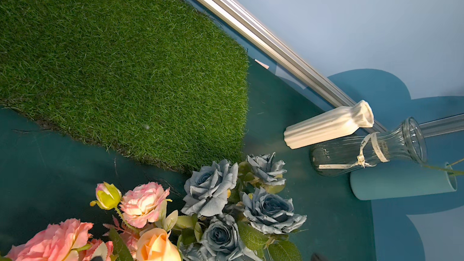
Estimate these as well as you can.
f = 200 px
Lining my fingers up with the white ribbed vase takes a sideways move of 27 centimeters right.
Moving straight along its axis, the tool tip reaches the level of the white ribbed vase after 33 centimeters.
